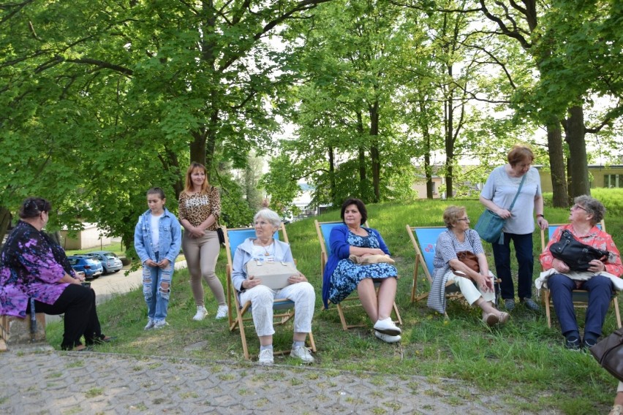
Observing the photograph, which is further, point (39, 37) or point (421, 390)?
point (39, 37)

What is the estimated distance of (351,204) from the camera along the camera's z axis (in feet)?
17.0

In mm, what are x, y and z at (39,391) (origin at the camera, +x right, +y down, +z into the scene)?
(-1806, 1220, 3336)

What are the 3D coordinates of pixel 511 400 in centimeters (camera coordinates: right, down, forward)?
(123, 119, 310)

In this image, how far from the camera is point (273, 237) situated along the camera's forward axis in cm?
514

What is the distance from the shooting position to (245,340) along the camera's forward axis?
4.35 m

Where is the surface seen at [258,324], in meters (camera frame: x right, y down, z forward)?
(-0.43, 0.95, 4.08)

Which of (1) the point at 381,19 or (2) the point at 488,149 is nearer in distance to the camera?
(1) the point at 381,19

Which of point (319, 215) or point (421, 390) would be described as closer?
point (421, 390)

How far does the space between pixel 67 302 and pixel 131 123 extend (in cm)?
558

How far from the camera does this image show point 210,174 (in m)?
15.2

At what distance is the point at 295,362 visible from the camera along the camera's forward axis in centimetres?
397

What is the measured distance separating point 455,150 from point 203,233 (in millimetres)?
21336

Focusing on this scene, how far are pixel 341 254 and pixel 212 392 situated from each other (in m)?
2.05

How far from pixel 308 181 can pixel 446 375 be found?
71.8 feet

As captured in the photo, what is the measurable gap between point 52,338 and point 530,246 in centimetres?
565

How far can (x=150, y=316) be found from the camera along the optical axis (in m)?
5.62

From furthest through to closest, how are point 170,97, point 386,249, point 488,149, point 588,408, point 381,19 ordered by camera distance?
point 488,149 → point 381,19 → point 170,97 → point 386,249 → point 588,408

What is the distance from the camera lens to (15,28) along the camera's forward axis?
31.4 feet

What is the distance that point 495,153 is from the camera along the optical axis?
25.4 metres

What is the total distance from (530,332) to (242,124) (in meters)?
7.47

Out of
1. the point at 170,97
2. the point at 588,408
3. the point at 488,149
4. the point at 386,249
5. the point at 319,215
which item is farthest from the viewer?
the point at 488,149

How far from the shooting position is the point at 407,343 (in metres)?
4.46
